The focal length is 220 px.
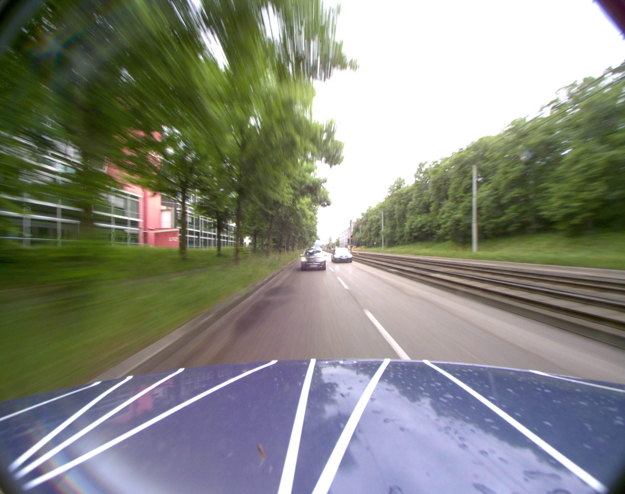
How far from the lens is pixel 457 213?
30.9m

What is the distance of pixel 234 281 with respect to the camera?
740cm

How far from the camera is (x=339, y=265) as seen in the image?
1875cm

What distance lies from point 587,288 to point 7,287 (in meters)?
21.3

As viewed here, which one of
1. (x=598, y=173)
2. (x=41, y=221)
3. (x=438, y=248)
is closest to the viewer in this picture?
(x=598, y=173)

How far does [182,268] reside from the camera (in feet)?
45.2

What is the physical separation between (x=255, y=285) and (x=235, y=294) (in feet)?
6.14

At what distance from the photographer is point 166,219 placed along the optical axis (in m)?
42.4

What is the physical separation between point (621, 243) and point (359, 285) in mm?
20738

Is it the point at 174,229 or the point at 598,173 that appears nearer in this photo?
the point at 598,173

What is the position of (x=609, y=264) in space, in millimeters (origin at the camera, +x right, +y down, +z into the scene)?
(18617, 953, 13821)

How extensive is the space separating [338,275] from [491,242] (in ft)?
84.2

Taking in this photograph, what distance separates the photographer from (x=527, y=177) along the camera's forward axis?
929 inches

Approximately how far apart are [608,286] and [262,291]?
484 inches

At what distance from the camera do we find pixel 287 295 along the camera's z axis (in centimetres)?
775

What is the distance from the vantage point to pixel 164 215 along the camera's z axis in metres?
42.4

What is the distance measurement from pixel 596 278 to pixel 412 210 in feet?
129

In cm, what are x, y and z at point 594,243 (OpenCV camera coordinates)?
(2142, -44, 1673)

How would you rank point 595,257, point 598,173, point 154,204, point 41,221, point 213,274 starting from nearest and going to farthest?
point 213,274 → point 595,257 → point 598,173 → point 41,221 → point 154,204

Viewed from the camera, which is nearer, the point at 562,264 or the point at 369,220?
the point at 562,264

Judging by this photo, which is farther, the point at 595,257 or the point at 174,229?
the point at 174,229

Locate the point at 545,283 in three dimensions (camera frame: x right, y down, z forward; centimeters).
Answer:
(881, 127, 835)

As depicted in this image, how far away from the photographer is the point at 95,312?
309cm
